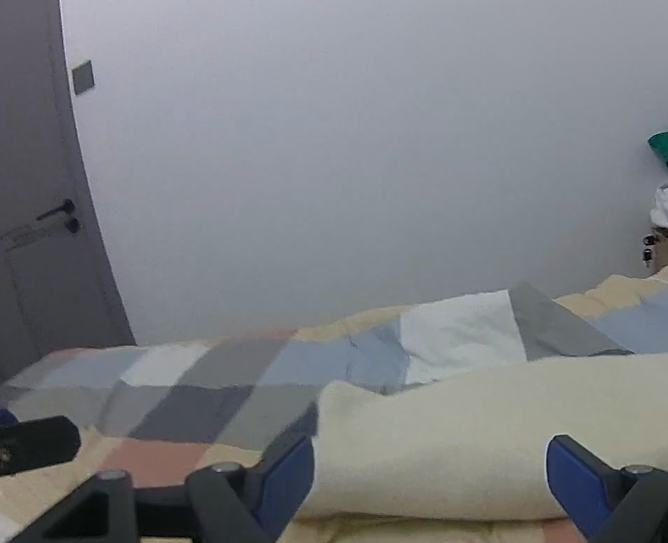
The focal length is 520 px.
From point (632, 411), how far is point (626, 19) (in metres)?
1.154

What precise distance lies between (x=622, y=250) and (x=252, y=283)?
3.489ft

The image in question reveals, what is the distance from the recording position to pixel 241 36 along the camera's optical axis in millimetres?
1367

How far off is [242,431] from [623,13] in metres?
1.305

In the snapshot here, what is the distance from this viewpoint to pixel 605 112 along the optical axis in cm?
117.1

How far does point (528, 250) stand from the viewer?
132.1cm

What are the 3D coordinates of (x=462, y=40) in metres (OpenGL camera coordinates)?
(0.305, 0.604, -1.223)

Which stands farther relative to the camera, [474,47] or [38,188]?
[38,188]

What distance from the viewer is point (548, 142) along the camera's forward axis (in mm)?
1235

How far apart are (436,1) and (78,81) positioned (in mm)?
1171

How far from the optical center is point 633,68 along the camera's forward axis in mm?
1117

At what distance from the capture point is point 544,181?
49.70 inches

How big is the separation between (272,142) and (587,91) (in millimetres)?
855

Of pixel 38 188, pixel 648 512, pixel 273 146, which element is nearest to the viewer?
pixel 648 512

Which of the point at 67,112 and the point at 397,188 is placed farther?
the point at 67,112

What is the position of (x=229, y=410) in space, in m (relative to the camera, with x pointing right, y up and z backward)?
(-0.165, -0.206, -0.765)

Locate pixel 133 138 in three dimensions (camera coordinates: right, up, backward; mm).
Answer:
(-646, 428, -1540)

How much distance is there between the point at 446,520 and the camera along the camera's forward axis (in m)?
0.451

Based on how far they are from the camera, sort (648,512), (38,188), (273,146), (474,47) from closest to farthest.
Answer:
(648,512), (474,47), (273,146), (38,188)

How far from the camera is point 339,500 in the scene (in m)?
0.461

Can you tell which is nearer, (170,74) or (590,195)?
(590,195)

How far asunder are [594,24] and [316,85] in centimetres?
75.3

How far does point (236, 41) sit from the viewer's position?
4.508ft
